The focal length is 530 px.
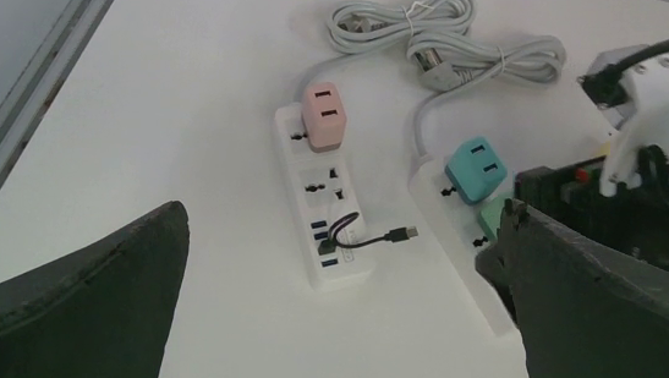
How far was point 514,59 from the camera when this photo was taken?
52.4cm

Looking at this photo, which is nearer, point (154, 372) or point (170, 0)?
point (154, 372)

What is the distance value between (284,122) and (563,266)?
36.1cm

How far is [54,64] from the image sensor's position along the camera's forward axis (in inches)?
19.52

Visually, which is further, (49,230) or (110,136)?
(110,136)

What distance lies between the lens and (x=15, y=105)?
48.0 centimetres

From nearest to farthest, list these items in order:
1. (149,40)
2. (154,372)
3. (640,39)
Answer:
(154,372) → (149,40) → (640,39)

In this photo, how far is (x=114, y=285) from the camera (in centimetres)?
10.5

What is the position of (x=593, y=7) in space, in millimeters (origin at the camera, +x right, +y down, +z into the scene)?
(321, -224, 624)

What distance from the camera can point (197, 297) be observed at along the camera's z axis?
407mm

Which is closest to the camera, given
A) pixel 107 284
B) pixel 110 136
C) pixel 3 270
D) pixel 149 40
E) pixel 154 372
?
pixel 107 284

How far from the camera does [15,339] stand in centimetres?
7.5

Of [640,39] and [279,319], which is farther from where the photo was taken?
[640,39]

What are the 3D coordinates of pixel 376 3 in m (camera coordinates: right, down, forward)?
(0.043, -0.191, 0.525)

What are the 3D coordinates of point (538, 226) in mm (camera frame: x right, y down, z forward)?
(47, 9, 120)

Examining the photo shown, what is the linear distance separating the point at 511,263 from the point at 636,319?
0.06 m

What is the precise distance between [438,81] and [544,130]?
12.2 centimetres

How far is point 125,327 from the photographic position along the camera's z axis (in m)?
0.11

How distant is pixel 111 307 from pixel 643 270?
9.9 centimetres

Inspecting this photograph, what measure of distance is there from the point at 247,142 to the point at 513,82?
289 millimetres

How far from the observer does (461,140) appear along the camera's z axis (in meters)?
0.51

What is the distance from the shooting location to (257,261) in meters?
0.43

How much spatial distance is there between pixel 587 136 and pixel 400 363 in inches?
12.23
